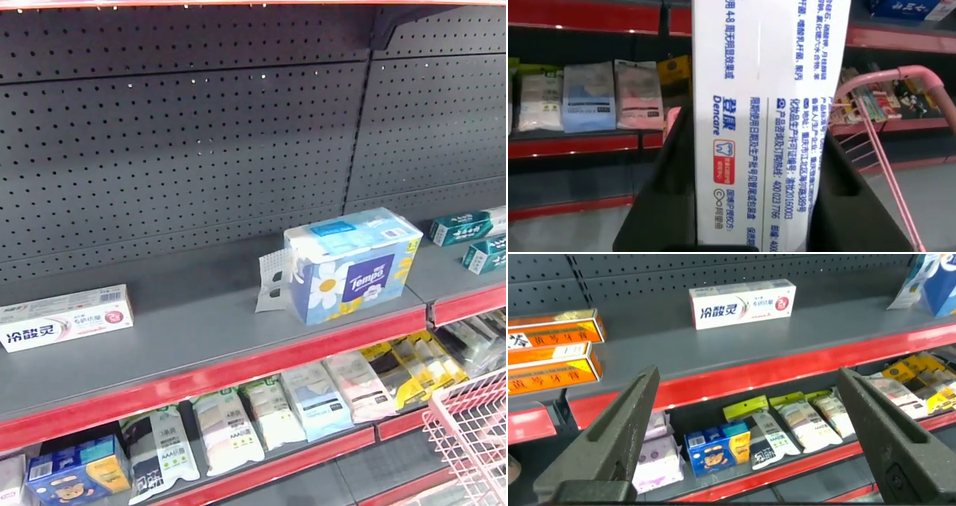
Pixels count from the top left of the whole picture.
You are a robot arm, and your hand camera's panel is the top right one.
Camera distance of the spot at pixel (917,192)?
1622 millimeters
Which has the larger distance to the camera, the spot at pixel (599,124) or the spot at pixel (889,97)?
the spot at pixel (889,97)
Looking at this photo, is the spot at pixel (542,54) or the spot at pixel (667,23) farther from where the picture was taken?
the spot at pixel (542,54)
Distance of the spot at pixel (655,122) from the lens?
779 millimeters
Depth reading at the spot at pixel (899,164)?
1626 millimeters
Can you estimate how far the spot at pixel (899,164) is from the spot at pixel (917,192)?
166 millimeters
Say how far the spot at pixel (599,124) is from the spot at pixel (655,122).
135 millimeters
